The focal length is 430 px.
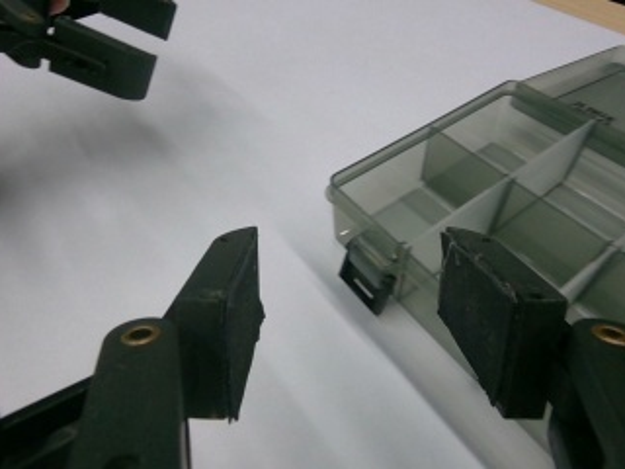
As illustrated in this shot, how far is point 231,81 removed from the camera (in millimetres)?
324

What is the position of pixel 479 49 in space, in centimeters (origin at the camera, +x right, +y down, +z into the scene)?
(13.3, -14.7, 33.4)

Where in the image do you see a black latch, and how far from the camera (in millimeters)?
[368,284], 187 millimeters

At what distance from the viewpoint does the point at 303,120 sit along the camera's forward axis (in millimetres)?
289

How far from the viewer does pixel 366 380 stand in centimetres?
17.5

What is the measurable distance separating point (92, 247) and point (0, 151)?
0.411ft

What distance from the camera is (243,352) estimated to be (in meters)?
0.082

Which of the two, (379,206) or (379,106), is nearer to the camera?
(379,206)

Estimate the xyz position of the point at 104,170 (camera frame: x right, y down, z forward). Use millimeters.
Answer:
(-131, -40, 267)

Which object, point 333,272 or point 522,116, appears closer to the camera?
point 333,272

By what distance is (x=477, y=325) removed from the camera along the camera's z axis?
8.3cm

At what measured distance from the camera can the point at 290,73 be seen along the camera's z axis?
1.071 ft

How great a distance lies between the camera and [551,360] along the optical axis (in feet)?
0.236

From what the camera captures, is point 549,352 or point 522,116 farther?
point 522,116

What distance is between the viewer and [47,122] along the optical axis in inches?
11.96

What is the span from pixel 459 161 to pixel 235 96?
0.179 metres

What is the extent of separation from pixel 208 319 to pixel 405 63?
0.308m

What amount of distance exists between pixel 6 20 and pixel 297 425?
0.629ft
